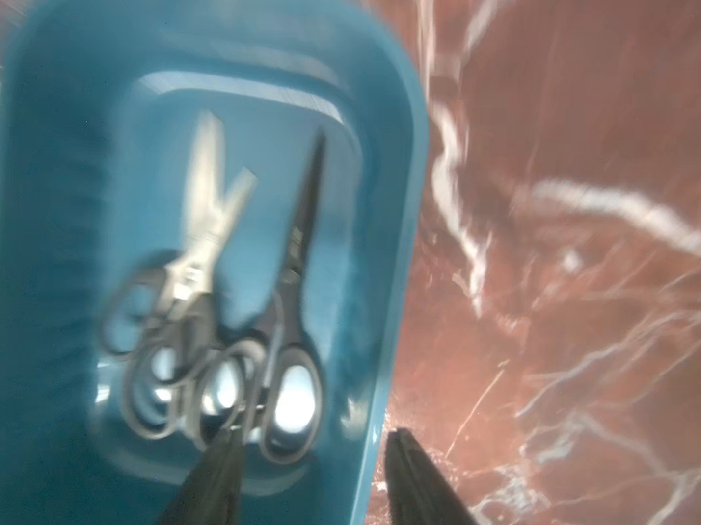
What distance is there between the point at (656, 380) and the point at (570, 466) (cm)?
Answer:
7.1 centimetres
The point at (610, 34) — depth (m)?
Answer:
0.198 metres
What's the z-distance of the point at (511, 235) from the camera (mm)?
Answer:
204 millimetres
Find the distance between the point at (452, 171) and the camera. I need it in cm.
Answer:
19.6 centimetres
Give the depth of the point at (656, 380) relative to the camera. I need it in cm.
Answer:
22.3 centimetres
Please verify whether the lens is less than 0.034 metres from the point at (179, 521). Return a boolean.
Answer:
False
